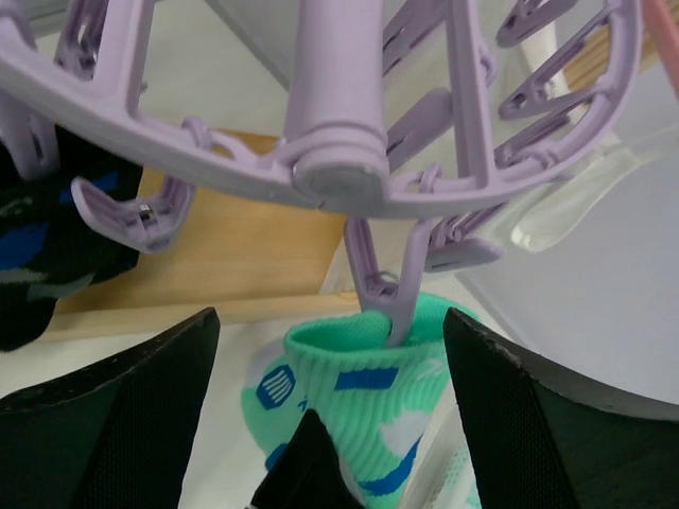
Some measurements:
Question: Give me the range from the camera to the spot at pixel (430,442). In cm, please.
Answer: 56.6 centimetres

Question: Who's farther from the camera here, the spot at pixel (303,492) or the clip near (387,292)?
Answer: the spot at pixel (303,492)

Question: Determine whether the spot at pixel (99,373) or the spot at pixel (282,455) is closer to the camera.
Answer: the spot at pixel (99,373)

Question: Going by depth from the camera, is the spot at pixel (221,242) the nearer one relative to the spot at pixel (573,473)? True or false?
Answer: false

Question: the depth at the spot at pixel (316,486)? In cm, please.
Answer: 27.4 centimetres

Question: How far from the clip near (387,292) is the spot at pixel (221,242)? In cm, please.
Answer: 39.0 centimetres

